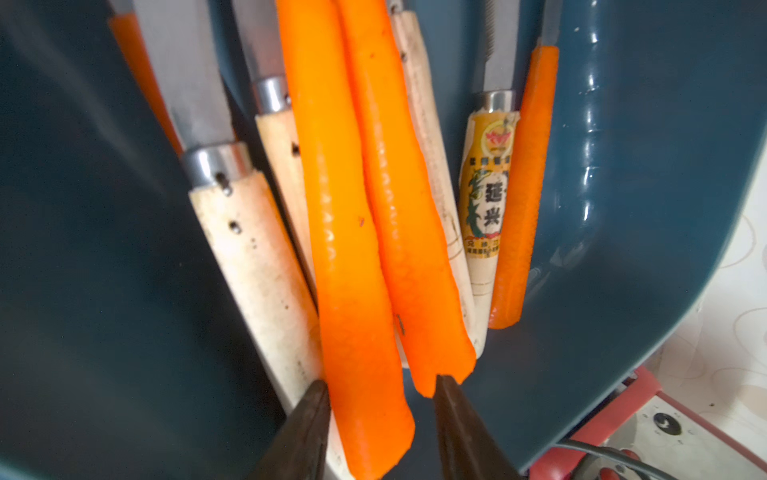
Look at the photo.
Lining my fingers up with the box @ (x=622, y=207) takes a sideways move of 0.148 m right.
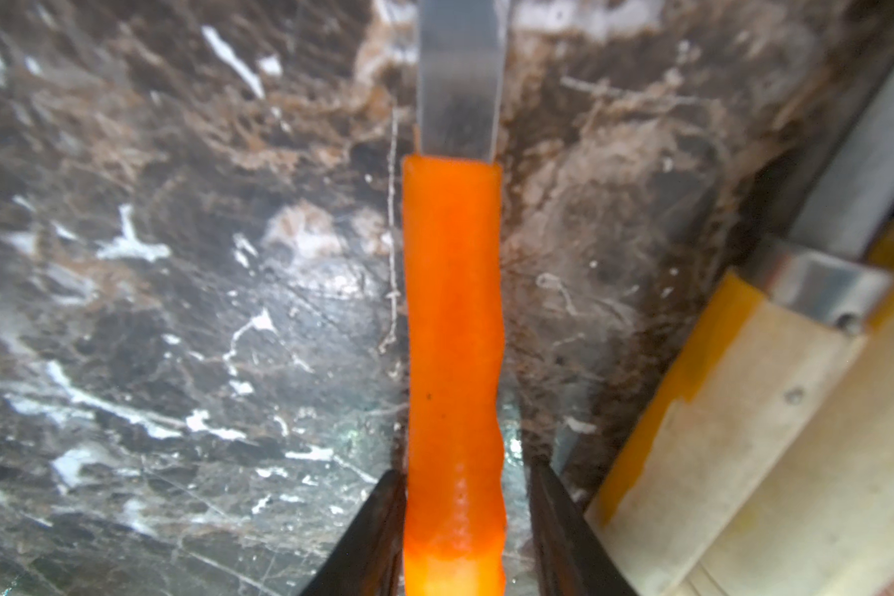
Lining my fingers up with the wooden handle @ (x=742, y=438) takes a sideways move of 0.047 m right.
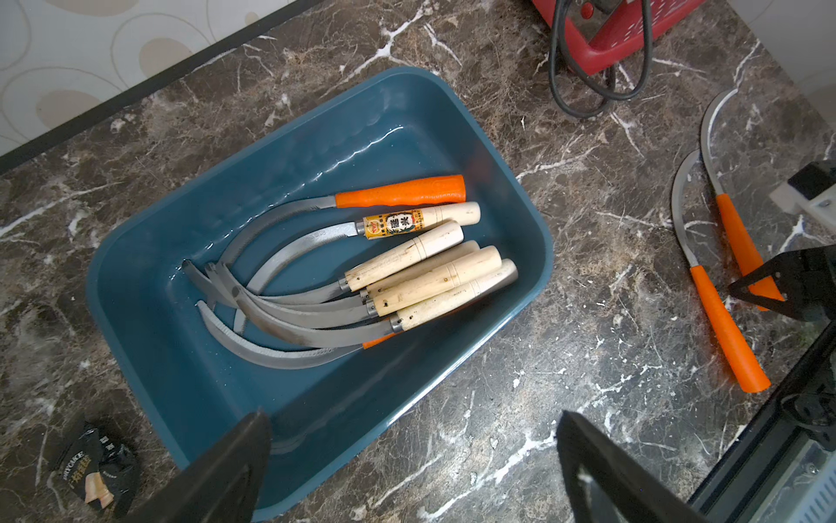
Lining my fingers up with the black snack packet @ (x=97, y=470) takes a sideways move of 0.272 m left.
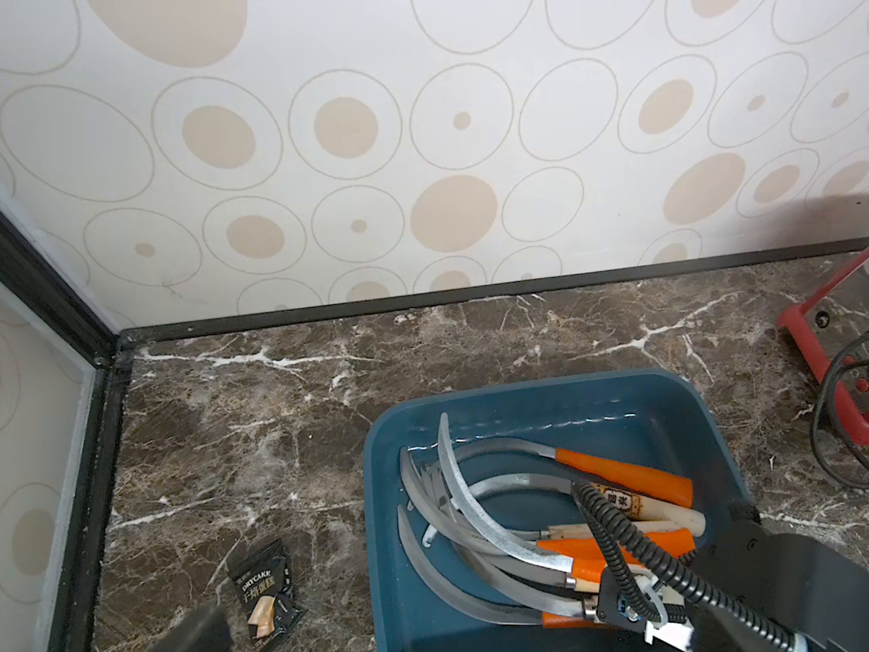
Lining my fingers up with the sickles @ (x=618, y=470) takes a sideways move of 0.166 m right.
